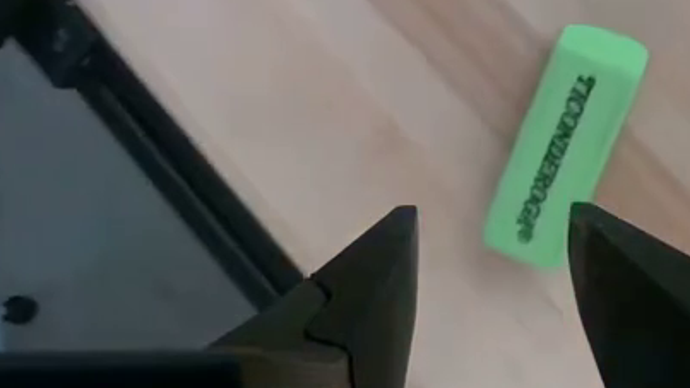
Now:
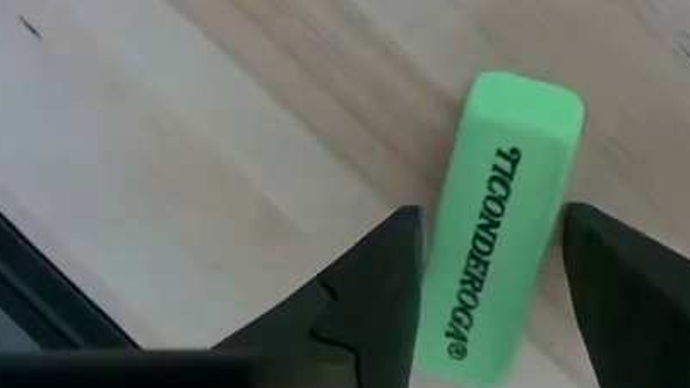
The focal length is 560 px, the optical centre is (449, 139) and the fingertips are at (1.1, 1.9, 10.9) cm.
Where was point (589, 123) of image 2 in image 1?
[651, 65]
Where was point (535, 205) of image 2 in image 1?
[602, 122]
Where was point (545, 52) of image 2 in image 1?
[621, 11]
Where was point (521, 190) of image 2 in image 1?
[592, 110]
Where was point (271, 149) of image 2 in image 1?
[395, 76]
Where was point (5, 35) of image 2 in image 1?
out of view
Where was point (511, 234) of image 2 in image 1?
[580, 143]
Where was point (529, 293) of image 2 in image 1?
[592, 191]
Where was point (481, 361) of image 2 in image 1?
[544, 245]
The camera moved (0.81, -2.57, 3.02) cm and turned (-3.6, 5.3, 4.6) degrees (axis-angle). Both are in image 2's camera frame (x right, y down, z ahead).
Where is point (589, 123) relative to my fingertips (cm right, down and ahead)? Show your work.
Same point in image 1: (651, 65)
Lens distortion: small
Without the rotation = (651, 65) rotated by (3.6, -5.3, -4.6) degrees = (588, 18)
Parallax in y = 18 − 123 = -105 px
Pixels from centre = 18 − 139 = -121 px
Depth = (focal length × move down − pixels from centre × move ahead) / parallax = (560 × (-2.57) − (-121) × 3.02) / (-105) = (-1439.2 − (-365.42)) / (-105) = -1073.78 / (-105) = 10.2 cm
Right of the camera = (x − centre x) × depth / focal length = (589 − 449) × 10.2 / 560 = 2.5 cm
Down from the camera = (y − centre y) × depth / focal length = (123 − 139) × 10.2 / 560 = -0.3 cm
Offset = (right, down, depth) − fingertips = (2.5, -0.3, 10.2) − (1.1, 1.9, 10.9) = (1.4, -2.2, -0.7) cm
Is that point where the fingertips would close? no
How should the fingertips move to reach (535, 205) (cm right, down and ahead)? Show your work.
Same point in image 1: (602, 122)
Lens distortion: small
Without the rotation = (602, 122) rotated by (3.6, -5.3, -4.6) degrees = (545, 77)
Parallax in y = 77 − 205 = -128 px
Pixels from centre = 77 − 139 = -62 px
Depth = (focal length × move down − pixels from centre × move ahead) / parallax = (560 × (-2.57) − (-62) × 3.02) / (-128) = (-1439.2 − (-187.24)) / (-128) = -1251.96 / (-128) = 9.8 cm
Right of the camera = (x − centre x) × depth / focal length = (535 − 449) × 9.8 / 560 = 1.5 cm
Down from the camera = (y − centre y) × depth / focal length = (205 − 139) × 9.8 / 560 = 1.2 cm
Offset = (right, down, depth) − fingertips = (1.5, 1.2, 9.8) − (1.1, 1.9, 10.9) = (0.4, -0.7, -1.1) cm
Is that point where the fingertips would close? maybe
